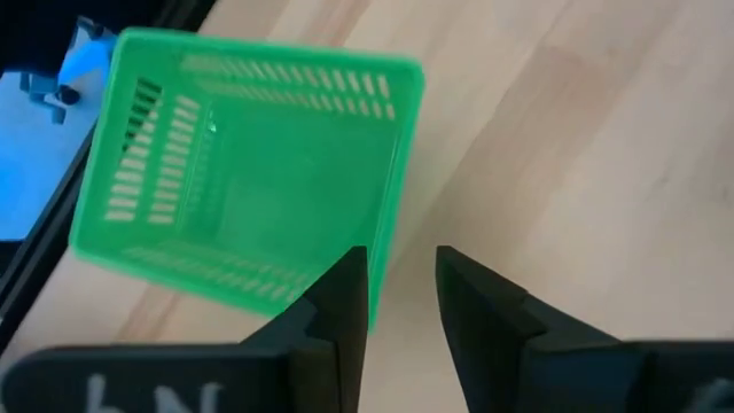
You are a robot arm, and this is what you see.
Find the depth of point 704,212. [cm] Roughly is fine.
17 cm
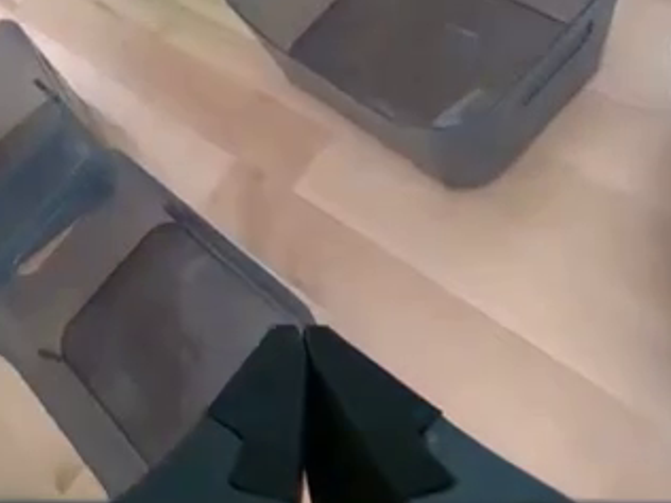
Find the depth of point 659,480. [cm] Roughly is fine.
32 cm
